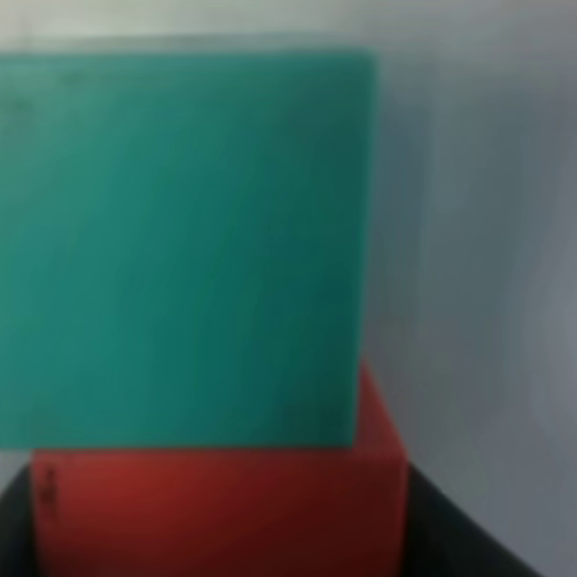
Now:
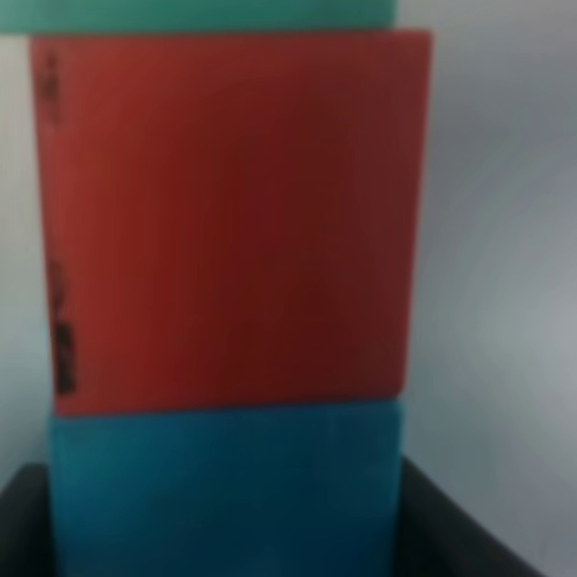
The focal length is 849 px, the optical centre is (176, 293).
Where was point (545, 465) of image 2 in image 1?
out of view
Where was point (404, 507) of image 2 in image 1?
on the gripper
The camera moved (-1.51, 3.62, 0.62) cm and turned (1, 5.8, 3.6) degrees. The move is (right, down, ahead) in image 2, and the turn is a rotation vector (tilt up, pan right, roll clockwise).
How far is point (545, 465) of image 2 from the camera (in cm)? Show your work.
Same point in image 1: out of view, so can't triangulate
Depth: about 13.8 cm
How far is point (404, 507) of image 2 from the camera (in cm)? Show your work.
Same point in image 1: it moves with the camera, so can't triangulate
Depth: about 10.1 cm
